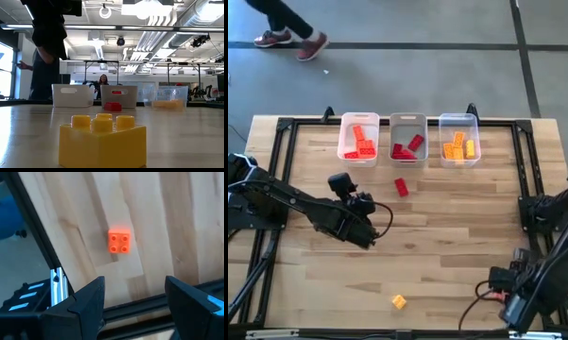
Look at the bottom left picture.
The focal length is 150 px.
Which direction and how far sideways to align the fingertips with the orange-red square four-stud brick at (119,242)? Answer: left 0.6 inches
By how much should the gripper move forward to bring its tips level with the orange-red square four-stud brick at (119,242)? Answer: 4.8 inches
